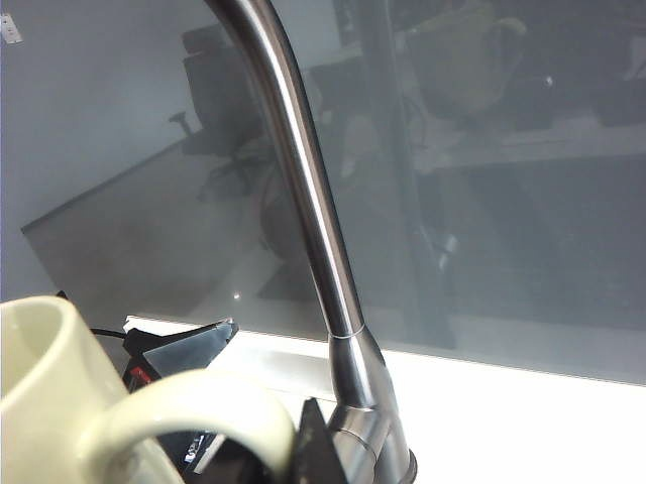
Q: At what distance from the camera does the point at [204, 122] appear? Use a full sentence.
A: From the viewpoint of this photo, the point at [204, 122] is 0.347 meters away.
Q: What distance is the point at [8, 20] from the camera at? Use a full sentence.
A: Measured from the camera, the point at [8, 20] is 0.365 meters away.
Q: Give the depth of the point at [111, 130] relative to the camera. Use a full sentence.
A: Looking through the camera, the point at [111, 130] is about 0.388 meters away.
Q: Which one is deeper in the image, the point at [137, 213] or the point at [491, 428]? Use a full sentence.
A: Of the point at [491, 428] and the point at [137, 213], the more distant from the viewpoint is the point at [137, 213].
